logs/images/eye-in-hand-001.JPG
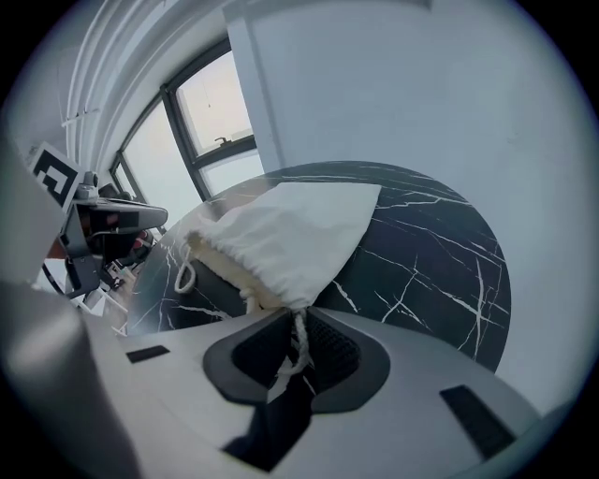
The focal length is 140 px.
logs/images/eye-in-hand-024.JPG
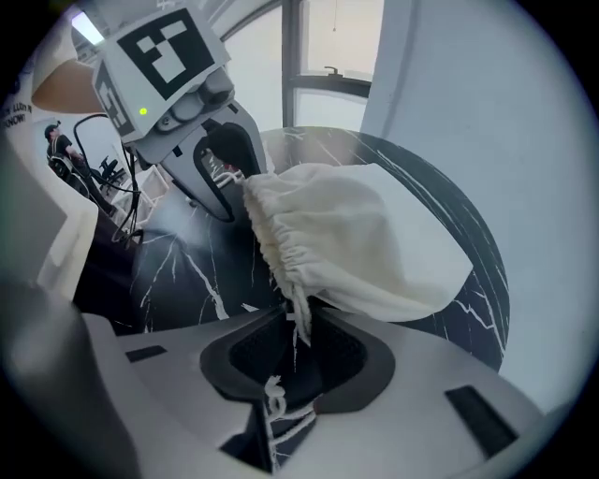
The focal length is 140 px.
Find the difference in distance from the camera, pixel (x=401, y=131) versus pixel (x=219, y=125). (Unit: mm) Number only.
331
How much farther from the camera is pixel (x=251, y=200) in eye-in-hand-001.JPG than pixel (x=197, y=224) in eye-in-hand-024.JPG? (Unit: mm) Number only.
188
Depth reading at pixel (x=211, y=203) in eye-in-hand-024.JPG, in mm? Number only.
129
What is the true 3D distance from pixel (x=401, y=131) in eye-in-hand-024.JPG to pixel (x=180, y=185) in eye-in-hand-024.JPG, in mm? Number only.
769
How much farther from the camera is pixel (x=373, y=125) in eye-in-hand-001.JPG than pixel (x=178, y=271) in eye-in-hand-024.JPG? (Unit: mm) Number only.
393
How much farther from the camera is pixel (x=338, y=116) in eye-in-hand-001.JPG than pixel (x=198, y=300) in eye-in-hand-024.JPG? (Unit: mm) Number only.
423
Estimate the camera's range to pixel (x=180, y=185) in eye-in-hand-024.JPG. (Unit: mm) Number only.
100
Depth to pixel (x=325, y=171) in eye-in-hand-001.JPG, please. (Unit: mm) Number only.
455
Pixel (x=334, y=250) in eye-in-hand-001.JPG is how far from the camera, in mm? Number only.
152
